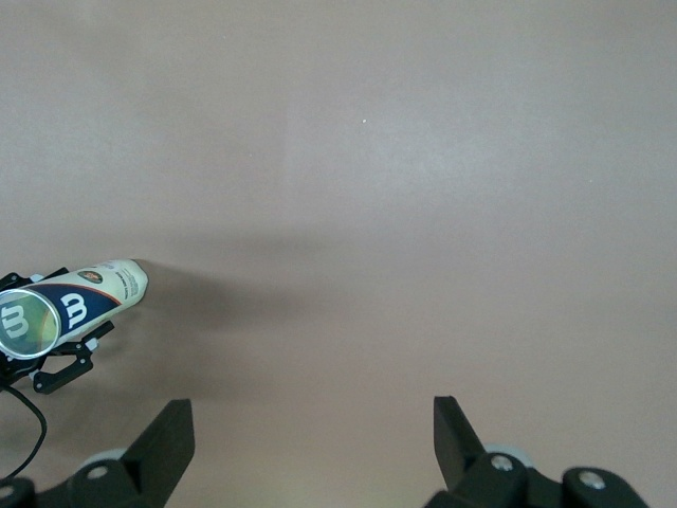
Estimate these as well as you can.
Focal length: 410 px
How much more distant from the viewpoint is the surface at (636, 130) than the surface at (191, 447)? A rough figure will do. From the camera, the surface at (636, 130) is more distant than the surface at (191, 447) by 43 centimeters.
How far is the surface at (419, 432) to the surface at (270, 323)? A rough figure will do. distance from the surface at (419, 432) to the surface at (270, 323) is roughly 29 centimeters
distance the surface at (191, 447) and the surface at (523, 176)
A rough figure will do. The straight-line distance between the surface at (191, 447) and the surface at (523, 176) is 57 centimeters.
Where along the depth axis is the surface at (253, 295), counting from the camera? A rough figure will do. Looking through the camera, the surface at (253, 295) is about 62 centimeters away.
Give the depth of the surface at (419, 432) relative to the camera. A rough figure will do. From where the picture was taken, the surface at (419, 432) is about 65 centimeters away.
